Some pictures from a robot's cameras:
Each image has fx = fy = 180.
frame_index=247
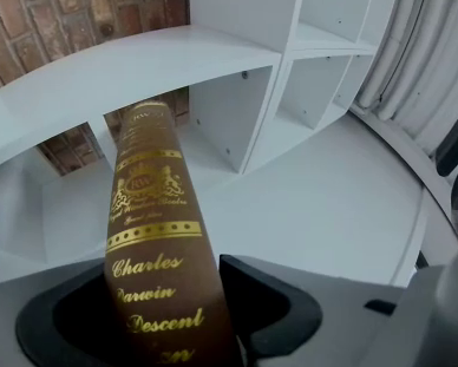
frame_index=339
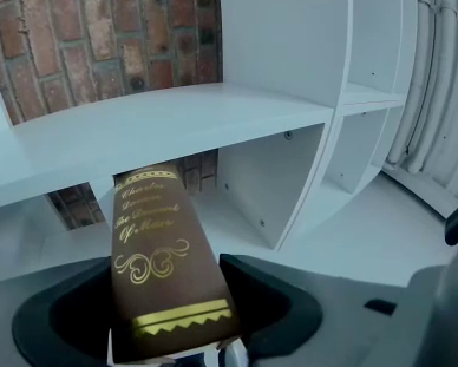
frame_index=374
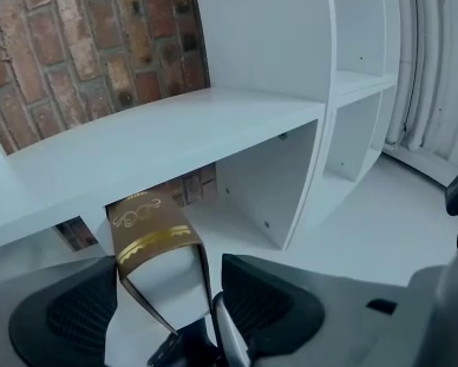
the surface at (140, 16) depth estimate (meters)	0.236
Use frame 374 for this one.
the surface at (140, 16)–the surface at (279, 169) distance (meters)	0.385
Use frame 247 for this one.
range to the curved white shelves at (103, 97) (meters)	0.129
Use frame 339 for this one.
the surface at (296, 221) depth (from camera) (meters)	0.306
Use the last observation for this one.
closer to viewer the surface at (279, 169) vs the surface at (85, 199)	surface at (85, 199)
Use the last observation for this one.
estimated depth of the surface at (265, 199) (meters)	0.326
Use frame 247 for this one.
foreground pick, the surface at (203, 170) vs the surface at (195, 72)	surface at (195, 72)
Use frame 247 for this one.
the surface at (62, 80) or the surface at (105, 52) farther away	surface at (105, 52)
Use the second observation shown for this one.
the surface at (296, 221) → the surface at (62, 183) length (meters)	0.318
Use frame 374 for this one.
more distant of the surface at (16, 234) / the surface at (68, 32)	surface at (68, 32)
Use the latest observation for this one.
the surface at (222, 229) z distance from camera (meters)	0.380
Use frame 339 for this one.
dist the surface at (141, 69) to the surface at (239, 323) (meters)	0.408
